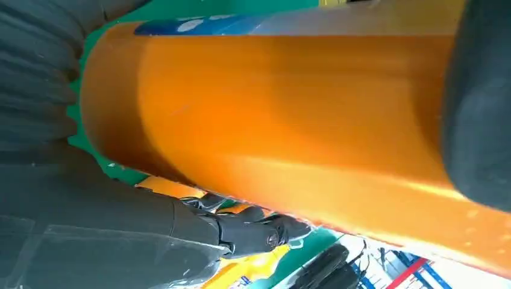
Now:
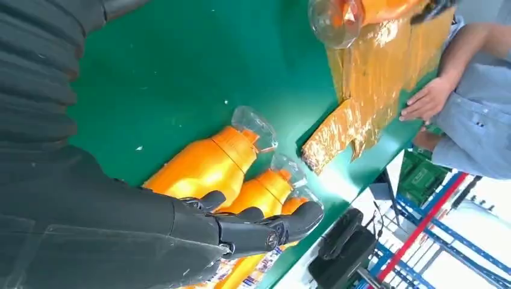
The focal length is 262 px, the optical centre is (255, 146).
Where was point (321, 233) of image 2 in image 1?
[302, 263]
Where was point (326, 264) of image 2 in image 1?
out of view
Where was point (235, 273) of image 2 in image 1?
out of view
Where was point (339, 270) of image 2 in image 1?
out of view
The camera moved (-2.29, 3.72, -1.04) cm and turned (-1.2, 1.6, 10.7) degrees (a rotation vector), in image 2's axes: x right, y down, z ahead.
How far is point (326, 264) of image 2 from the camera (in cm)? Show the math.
Same point in image 1: out of view, so can't triangulate
Estimated depth ≈ 86.3 cm
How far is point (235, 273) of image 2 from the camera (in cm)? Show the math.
Same point in image 1: out of view, so can't triangulate
Estimated depth ≈ 40.8 cm
